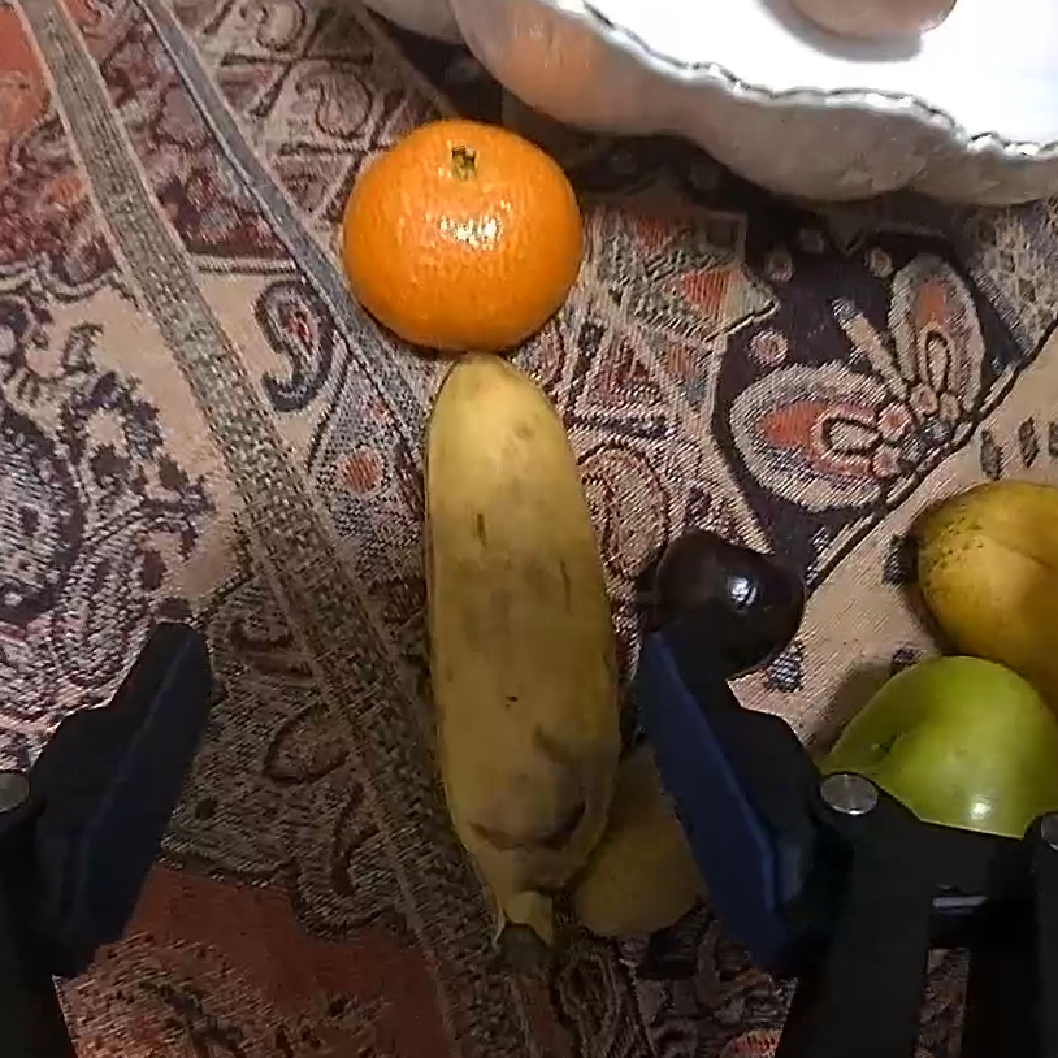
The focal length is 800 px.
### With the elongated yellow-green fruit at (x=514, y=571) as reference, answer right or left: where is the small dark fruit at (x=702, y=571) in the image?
right

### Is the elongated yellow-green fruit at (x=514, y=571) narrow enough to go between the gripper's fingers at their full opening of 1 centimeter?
no

